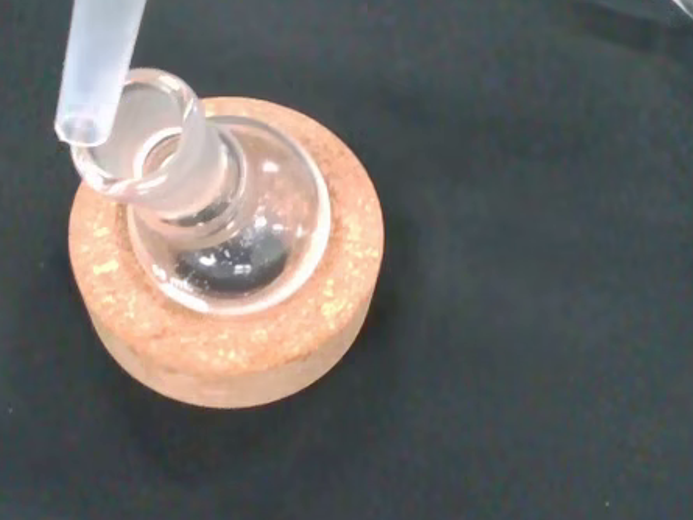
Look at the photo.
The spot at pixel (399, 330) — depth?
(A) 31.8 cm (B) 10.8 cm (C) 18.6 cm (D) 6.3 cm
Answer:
A
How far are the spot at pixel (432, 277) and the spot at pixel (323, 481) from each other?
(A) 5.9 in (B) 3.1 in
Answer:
B
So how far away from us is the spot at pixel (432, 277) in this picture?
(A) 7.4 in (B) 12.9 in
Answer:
B
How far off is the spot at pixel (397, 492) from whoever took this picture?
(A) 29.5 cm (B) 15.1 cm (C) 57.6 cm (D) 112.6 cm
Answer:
A
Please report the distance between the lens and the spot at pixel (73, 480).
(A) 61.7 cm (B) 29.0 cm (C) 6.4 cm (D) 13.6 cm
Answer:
B
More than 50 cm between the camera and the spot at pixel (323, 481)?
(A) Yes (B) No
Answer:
B
